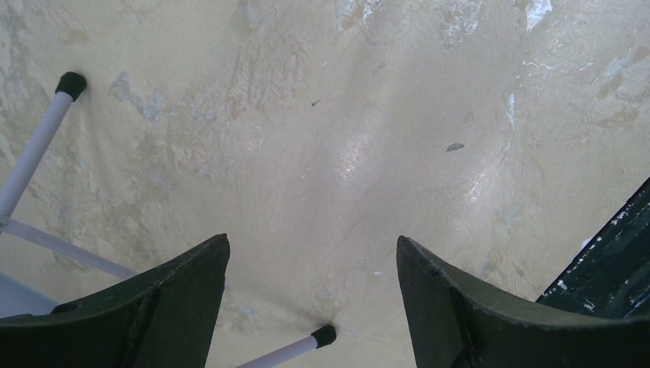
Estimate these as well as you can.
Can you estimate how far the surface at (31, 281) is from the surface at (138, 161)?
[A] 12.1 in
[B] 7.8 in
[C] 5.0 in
[A] 12.1 in
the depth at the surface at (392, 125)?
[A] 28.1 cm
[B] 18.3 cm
[A] 28.1 cm
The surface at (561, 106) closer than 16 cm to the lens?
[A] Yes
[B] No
[B] No
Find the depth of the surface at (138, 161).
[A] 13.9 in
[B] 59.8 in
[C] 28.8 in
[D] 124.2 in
[A] 13.9 in
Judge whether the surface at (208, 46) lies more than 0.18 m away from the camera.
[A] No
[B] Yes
[B] Yes
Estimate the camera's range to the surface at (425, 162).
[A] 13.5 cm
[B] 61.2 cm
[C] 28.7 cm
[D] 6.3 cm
[C] 28.7 cm
